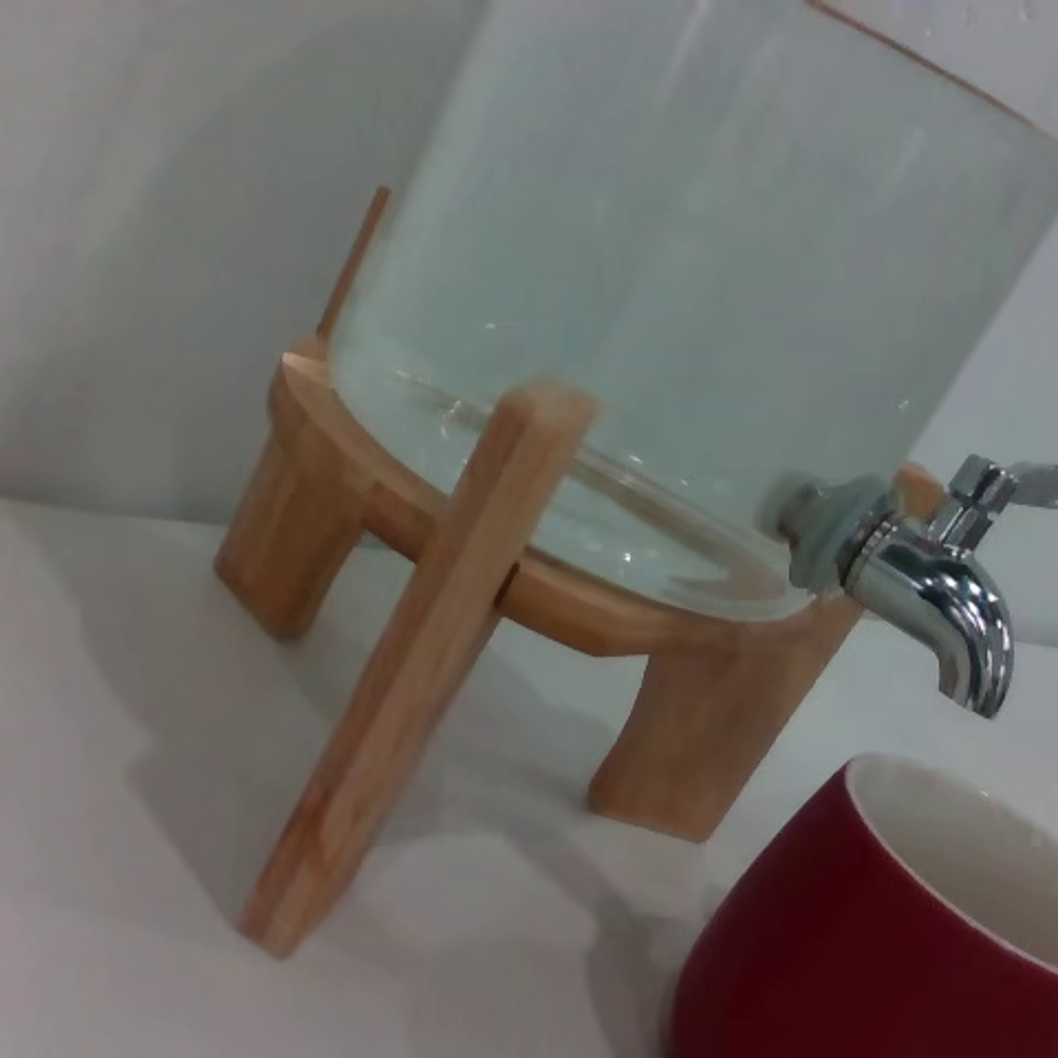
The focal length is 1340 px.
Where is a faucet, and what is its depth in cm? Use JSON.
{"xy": [924, 585], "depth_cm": 29.3}
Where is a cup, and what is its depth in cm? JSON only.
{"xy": [911, 937], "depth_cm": 26.0}
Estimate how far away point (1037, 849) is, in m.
0.303
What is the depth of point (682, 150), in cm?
27.3
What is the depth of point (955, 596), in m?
0.290
